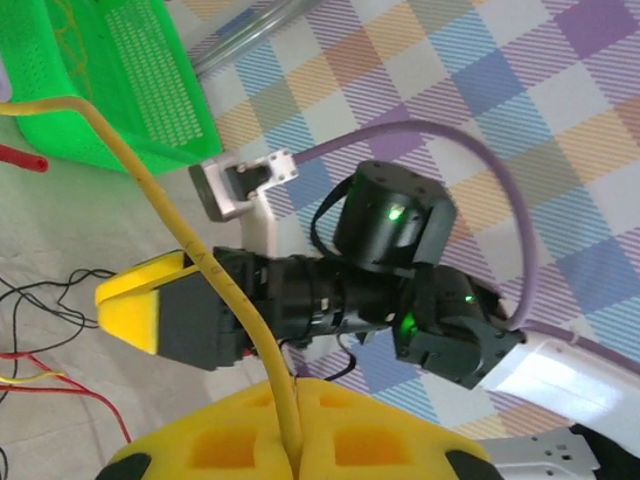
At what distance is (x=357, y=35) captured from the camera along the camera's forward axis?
86.0cm

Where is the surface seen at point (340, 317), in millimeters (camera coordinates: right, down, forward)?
(13, 51, 307)

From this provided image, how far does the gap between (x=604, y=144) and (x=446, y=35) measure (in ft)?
1.024

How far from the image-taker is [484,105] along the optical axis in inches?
30.52

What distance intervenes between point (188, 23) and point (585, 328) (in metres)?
0.854

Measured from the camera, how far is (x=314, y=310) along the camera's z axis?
29.3 cm

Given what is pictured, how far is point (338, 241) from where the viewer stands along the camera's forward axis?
311 millimetres

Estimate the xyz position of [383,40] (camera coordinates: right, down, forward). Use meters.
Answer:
(0.117, -0.369, 0.844)

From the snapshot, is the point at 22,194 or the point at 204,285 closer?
the point at 204,285

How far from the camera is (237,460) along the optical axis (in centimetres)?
7.2

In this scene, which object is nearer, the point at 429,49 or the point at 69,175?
the point at 69,175

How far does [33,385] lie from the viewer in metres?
0.328

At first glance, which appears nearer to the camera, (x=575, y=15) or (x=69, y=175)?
(x=69, y=175)

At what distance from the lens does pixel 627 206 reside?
27.42 inches

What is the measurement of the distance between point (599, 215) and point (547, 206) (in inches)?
2.82

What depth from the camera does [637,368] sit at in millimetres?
370

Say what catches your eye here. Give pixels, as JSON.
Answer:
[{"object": "yellow cable", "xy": [157, 190]}]

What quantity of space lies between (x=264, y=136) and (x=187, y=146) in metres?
0.326
